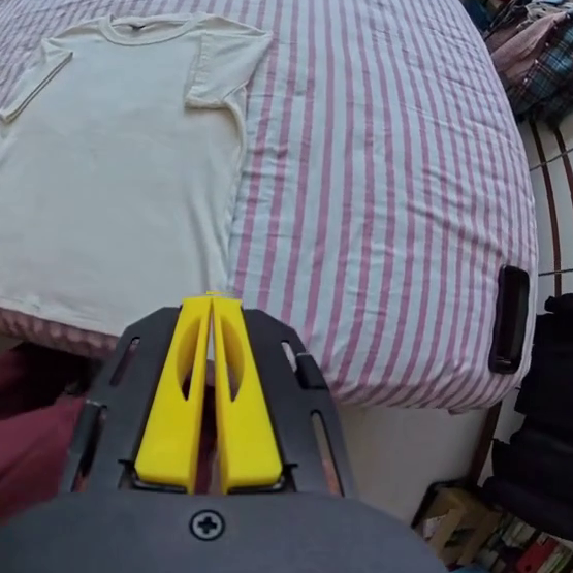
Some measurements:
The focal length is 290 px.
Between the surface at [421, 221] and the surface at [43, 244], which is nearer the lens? surface at [43, 244]
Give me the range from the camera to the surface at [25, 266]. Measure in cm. 40.3
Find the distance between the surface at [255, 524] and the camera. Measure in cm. 4.4
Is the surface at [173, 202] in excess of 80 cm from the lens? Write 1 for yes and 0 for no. 0
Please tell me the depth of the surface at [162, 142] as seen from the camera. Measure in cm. 49.1
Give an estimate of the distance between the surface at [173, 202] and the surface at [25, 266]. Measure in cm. 32.7
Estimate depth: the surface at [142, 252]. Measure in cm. 45.9
